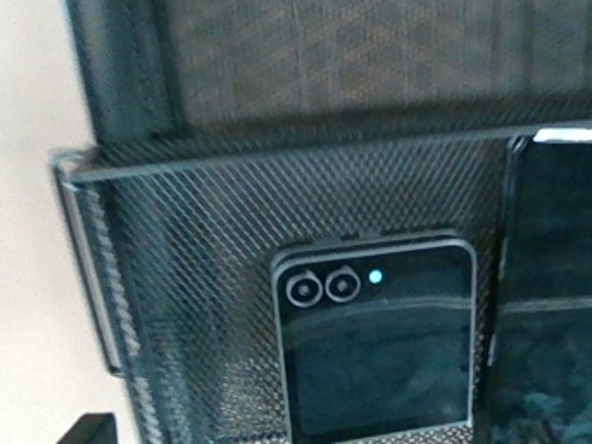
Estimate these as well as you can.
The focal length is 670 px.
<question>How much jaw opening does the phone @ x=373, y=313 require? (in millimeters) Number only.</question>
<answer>71</answer>
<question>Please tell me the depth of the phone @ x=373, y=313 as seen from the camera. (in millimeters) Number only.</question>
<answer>238</answer>
